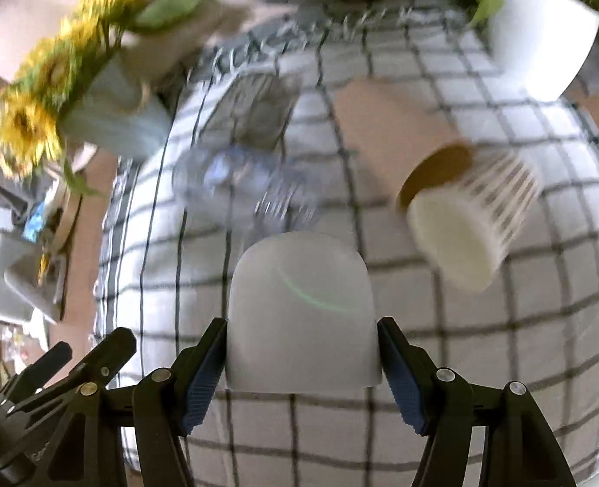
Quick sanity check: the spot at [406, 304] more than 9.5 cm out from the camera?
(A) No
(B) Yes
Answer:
(B) Yes
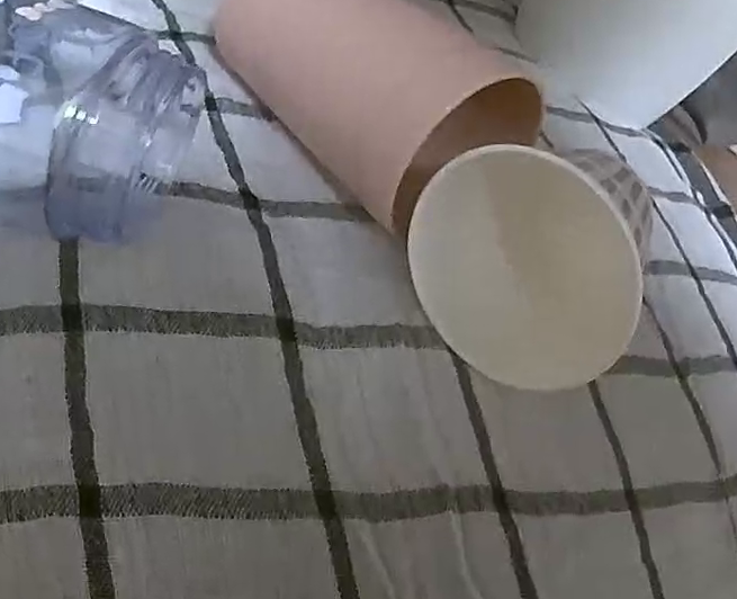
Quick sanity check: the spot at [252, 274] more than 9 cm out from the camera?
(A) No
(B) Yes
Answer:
(B) Yes
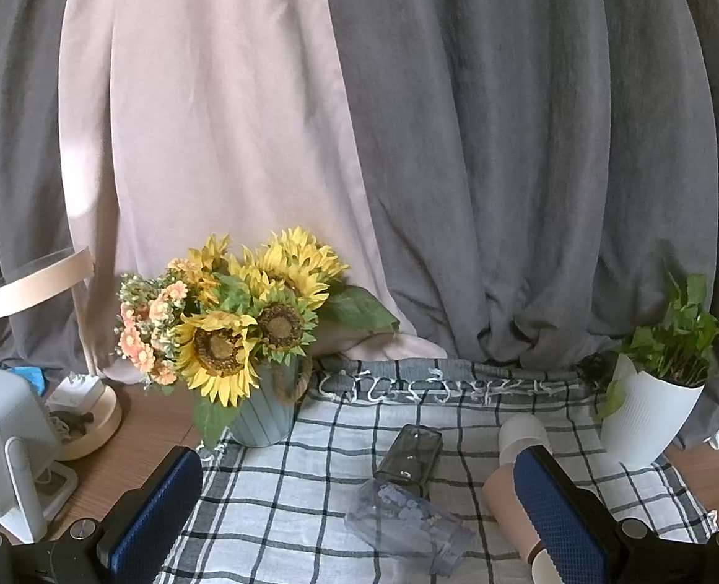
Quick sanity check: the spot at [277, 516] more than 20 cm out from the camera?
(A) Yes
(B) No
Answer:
(A) Yes
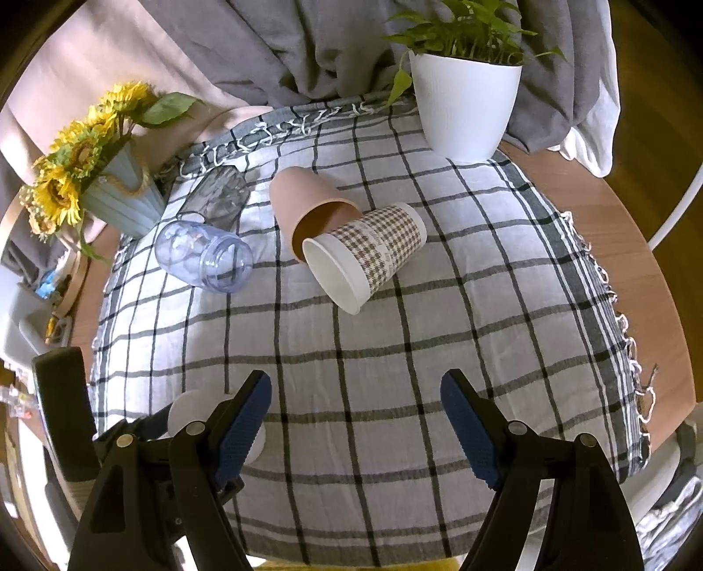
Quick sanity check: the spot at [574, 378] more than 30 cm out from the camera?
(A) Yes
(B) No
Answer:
(B) No
